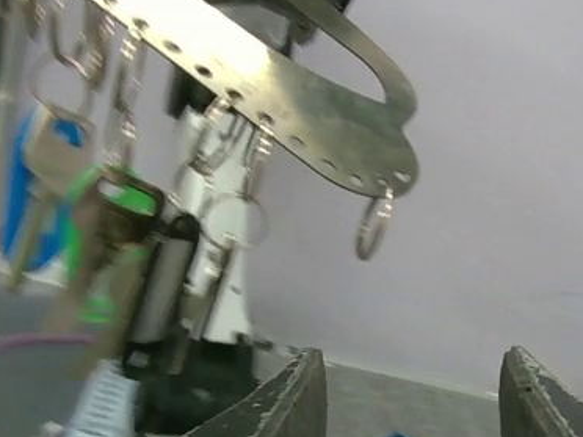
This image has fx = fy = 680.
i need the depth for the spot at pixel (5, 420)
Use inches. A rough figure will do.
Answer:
~23in
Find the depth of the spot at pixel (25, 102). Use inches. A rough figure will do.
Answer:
~30in
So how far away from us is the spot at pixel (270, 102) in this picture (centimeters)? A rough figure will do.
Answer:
~18cm
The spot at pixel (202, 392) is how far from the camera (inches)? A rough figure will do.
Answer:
~19in
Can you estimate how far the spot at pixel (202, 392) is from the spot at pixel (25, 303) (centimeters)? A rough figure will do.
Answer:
~33cm
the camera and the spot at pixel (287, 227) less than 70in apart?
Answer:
Yes
